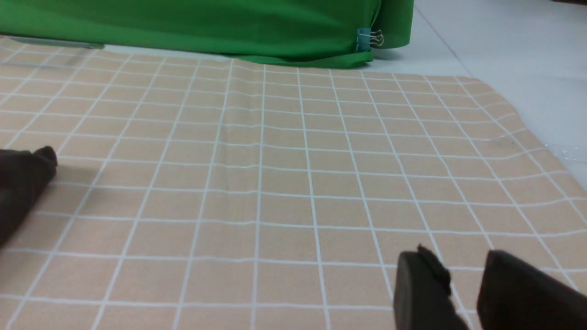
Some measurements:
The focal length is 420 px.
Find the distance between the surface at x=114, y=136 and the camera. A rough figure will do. 42cm.
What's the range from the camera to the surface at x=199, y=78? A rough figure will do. 55cm.
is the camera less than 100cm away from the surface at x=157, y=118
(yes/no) Yes.
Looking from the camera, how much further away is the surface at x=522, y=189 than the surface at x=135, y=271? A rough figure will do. 12cm.
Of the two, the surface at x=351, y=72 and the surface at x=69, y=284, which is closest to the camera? The surface at x=69, y=284.
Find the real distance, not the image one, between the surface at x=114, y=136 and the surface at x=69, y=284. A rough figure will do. 19cm.
